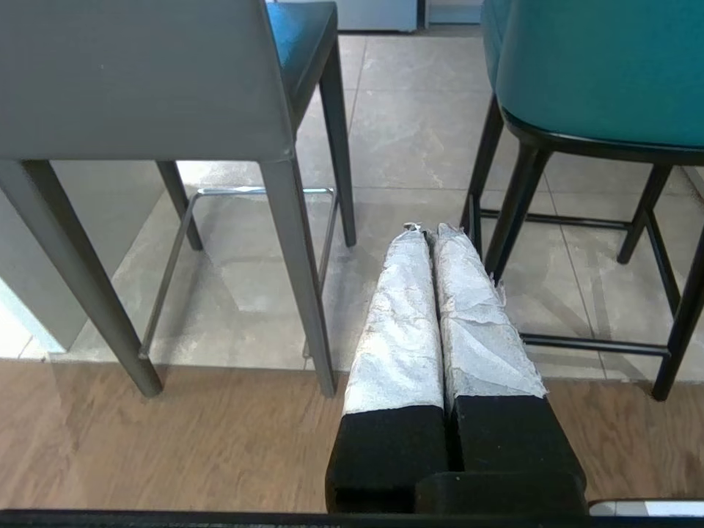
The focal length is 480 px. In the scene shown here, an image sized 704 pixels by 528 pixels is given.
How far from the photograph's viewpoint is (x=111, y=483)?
857mm

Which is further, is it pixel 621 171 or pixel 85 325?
pixel 621 171

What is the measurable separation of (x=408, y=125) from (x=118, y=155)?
1199mm

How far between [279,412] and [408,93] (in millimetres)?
1302

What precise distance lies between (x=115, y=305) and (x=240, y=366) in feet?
0.95

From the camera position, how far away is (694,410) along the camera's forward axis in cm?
85.9

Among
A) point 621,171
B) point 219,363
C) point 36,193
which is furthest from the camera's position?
point 621,171

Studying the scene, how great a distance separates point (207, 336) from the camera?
1.06 m

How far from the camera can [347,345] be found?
40.54 inches

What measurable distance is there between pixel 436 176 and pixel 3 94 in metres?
1.09

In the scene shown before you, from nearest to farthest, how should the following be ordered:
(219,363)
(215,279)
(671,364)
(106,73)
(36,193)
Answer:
(106,73) → (36,193) → (671,364) → (219,363) → (215,279)

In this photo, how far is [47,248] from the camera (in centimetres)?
68.8

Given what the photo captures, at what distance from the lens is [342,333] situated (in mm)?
1047

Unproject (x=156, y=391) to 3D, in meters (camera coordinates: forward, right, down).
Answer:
(0.959, -0.382, 0.252)

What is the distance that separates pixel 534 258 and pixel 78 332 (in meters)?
1.07

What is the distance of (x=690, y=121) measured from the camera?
479 mm

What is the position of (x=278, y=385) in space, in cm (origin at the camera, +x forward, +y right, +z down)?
(96.9, -14.6, 24.4)

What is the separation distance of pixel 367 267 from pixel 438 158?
509 millimetres

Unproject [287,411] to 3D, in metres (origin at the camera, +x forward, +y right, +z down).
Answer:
(0.930, -0.122, 0.285)

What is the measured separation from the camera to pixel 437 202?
1.33 meters

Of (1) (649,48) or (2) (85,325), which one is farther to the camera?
(2) (85,325)

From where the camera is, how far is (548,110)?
525 millimetres

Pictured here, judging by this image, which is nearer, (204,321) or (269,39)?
(269,39)
